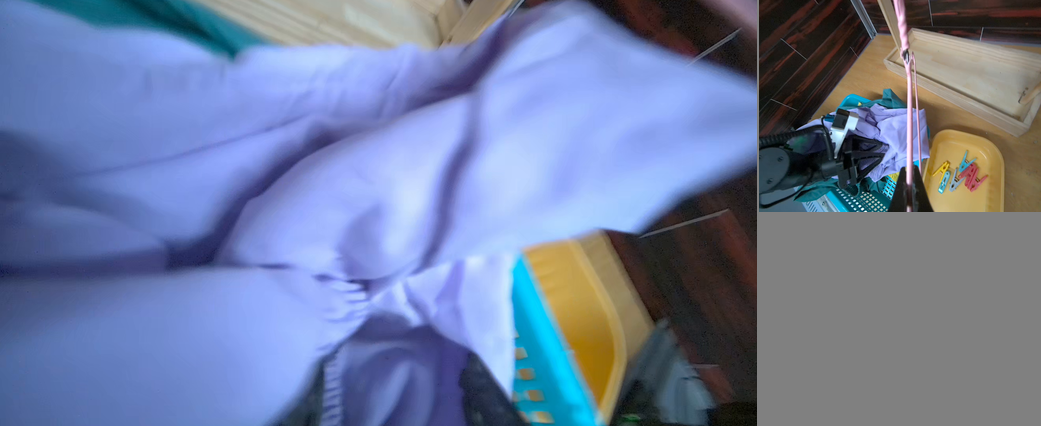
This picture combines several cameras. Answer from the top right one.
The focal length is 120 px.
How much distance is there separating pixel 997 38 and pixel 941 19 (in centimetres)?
25.0

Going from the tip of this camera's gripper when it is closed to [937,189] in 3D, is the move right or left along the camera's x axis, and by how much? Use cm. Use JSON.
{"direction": "right", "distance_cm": 9.8}

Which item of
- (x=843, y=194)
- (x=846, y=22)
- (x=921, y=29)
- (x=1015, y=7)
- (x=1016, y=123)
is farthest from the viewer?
(x=846, y=22)

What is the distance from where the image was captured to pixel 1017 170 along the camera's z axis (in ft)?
0.92

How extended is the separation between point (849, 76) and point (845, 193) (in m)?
0.55

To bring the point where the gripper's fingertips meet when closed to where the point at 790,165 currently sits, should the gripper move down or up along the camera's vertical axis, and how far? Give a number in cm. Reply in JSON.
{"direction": "down", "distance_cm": 3.5}

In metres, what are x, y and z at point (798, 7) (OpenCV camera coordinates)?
(-0.451, -0.405, 0.547)

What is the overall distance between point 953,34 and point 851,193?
71.0 cm

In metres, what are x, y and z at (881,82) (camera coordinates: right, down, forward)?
(-0.090, -0.108, 0.589)

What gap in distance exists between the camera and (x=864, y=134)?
0.28 m

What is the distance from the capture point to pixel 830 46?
27.35 inches

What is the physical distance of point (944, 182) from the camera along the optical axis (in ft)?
1.03

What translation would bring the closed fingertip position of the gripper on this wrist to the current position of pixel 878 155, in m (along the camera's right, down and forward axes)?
(-0.055, 0.056, 0.181)

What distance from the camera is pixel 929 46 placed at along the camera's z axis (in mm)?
572

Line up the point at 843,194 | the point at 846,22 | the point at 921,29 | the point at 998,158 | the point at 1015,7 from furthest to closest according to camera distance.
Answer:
the point at 846,22 > the point at 921,29 > the point at 1015,7 > the point at 843,194 > the point at 998,158

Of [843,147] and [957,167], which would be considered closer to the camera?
[843,147]

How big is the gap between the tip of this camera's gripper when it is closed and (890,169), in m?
0.22

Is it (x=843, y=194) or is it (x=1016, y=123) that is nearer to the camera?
(x=1016, y=123)

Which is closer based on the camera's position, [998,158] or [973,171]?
[998,158]

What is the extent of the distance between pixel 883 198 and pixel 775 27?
74.3 cm

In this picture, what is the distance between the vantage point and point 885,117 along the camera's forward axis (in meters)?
0.30

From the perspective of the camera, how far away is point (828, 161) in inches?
9.18

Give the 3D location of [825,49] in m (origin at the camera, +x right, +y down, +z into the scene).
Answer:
(-0.414, -0.291, 0.678)

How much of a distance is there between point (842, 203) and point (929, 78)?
46.3cm

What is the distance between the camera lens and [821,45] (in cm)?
65.8

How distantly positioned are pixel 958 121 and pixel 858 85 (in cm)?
51.1

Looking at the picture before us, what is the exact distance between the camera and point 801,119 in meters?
0.69
